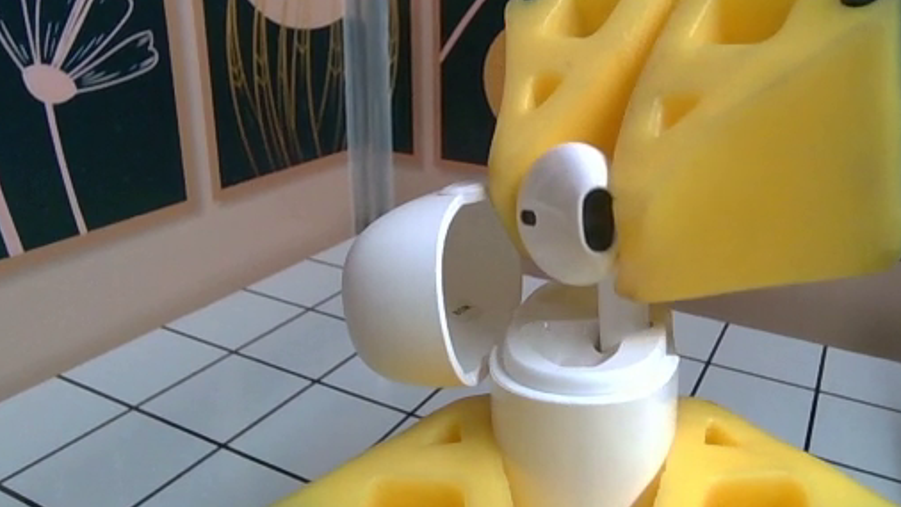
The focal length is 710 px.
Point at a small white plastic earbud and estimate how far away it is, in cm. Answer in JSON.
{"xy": [563, 207], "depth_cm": 7.5}
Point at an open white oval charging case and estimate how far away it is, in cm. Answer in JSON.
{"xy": [579, 445], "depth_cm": 7.0}
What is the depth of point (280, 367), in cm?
63.4
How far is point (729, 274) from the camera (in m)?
0.079
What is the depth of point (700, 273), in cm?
7.8
